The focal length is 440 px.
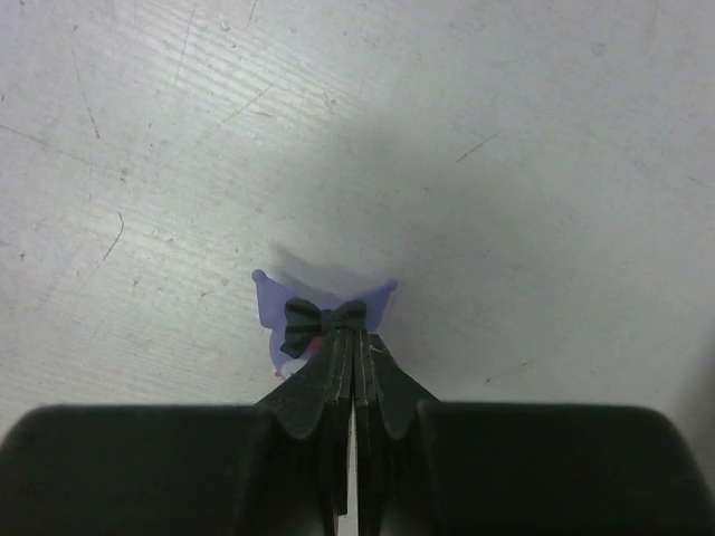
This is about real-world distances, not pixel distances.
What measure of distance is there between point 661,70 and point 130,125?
0.679 feet

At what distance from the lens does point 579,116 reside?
6.83 inches

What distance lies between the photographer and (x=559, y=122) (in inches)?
6.83

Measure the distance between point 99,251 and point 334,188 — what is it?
0.319ft

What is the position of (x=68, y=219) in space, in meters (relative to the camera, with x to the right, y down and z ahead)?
(-0.112, -0.018, 0.171)

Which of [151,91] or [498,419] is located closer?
[498,419]

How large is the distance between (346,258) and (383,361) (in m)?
0.076

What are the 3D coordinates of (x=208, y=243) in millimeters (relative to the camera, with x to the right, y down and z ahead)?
(-59, -9, 176)

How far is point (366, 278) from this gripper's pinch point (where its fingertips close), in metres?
0.038

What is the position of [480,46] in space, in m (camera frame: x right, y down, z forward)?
(0.048, -0.083, 0.165)

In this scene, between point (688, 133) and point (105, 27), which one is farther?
point (688, 133)

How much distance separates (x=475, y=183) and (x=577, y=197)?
4.4 cm

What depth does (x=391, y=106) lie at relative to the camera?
0.168 m

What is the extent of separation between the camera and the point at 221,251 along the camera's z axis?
0.582ft

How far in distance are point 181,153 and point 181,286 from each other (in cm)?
5.3

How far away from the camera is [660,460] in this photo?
0.030 m

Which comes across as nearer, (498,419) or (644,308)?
(498,419)

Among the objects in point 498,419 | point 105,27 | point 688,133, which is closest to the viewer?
point 498,419

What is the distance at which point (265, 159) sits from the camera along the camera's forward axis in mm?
170

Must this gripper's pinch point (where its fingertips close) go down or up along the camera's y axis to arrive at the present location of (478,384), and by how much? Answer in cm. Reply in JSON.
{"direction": "down", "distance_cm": 3.5}

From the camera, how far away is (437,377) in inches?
7.74

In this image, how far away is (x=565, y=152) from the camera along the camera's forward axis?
17.7cm

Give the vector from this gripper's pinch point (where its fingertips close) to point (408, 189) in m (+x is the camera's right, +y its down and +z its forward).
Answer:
(0.024, -0.050, 0.027)

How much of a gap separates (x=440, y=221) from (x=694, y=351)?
13.7 centimetres

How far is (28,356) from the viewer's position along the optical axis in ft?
0.599

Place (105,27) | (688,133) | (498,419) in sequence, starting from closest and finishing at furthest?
1. (498,419)
2. (105,27)
3. (688,133)

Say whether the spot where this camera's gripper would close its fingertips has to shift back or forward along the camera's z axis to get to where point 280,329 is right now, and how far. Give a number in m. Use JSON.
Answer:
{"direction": "forward", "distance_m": 0.035}
